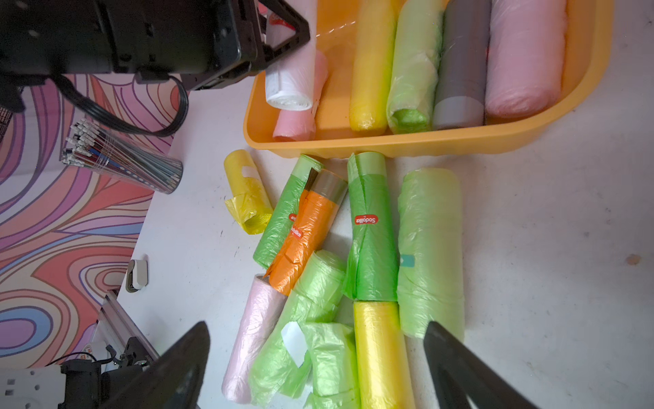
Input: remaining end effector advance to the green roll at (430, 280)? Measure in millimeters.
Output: 82 mm
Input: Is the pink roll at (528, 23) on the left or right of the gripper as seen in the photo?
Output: right
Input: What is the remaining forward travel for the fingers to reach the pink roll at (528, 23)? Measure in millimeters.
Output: 181 mm
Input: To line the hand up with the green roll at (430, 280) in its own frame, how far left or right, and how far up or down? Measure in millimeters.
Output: right by 94 mm, down by 49 mm
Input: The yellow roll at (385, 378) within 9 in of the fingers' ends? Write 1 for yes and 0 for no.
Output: 1
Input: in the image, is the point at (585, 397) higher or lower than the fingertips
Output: lower
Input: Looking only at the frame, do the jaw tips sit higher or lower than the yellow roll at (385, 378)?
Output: higher
